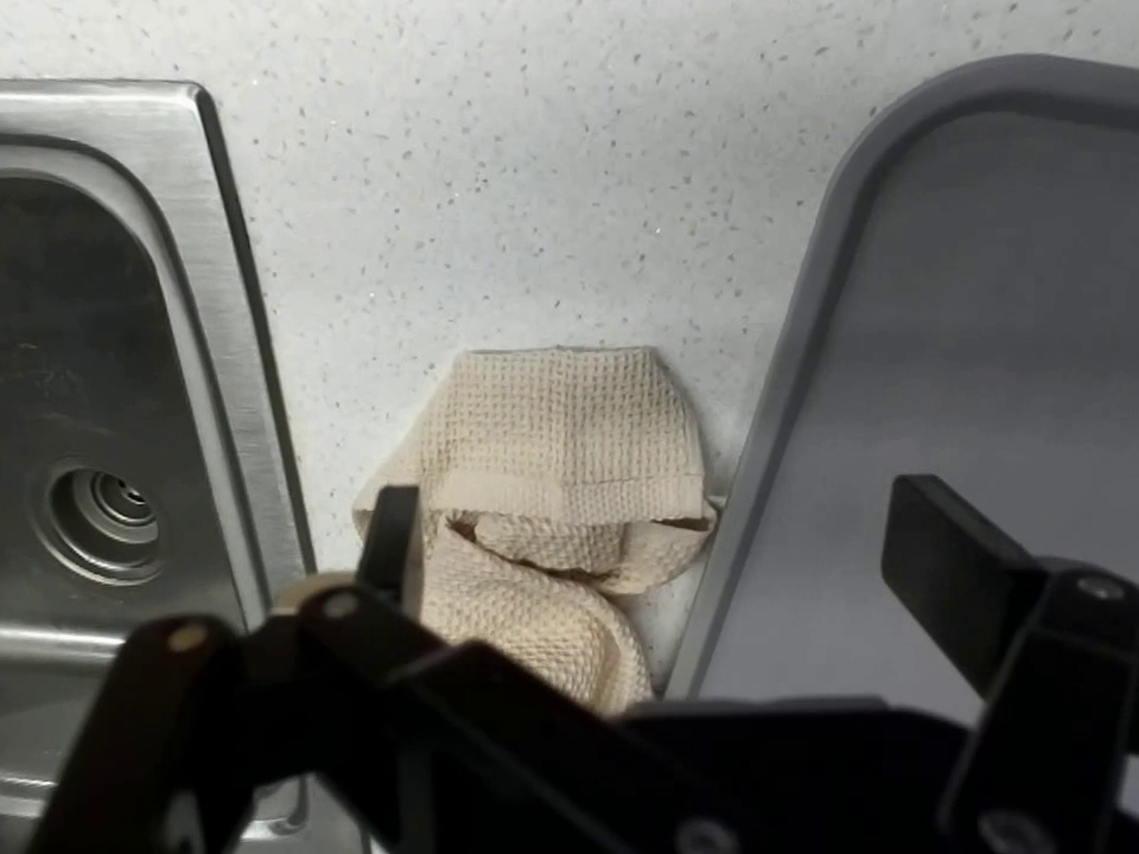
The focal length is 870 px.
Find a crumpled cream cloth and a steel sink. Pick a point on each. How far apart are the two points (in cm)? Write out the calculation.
Crumpled cream cloth: at (555, 440), depth ≈ 36.6 cm
Steel sink: at (234, 298), depth ≈ 38.4 cm
Offset in the image plane ≈ 15.5 cm
Depth offset = 38.4 - 36.6 = 1.8 cm
Distance = √(offset in the image plane² + depth offset²) = √(15.5² + 1.8²) = 15.6 cm
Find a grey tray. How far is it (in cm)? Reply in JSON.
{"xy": [1064, 298], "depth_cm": 32.9}
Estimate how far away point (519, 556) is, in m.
0.38
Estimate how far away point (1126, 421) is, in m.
0.35
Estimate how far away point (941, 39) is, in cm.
29.6
